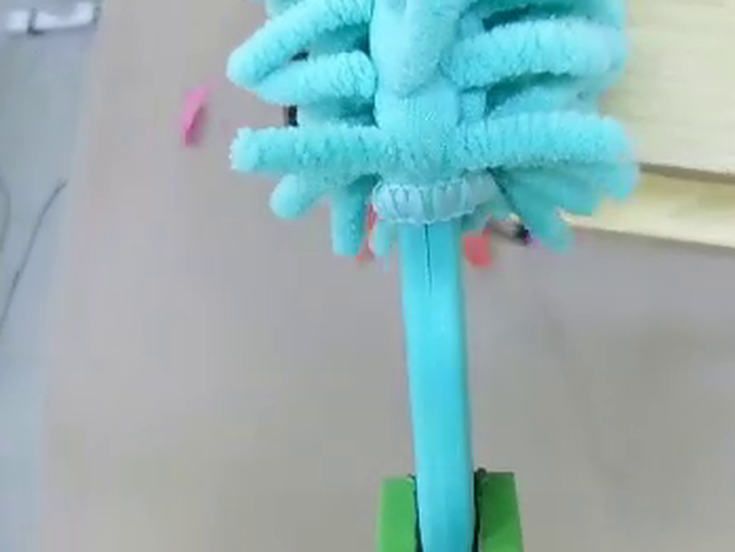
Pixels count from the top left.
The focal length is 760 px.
which nearer point <20, 475> vs point <78, 333>: point <78, 333>
farther item, point <453, 112> vs point <205, 266>: point <205, 266>
excess range of point <53, 515> relative to point <584, 57>: 523 millimeters
point <281, 418> camera depth: 559 millimeters
point-to-point distance point <20, 475>–point <205, 266>: 1451 millimeters
point <53, 515> → point <78, 333> length: 170 millimeters
point <584, 57> / point <453, 112> distance: 22 millimeters
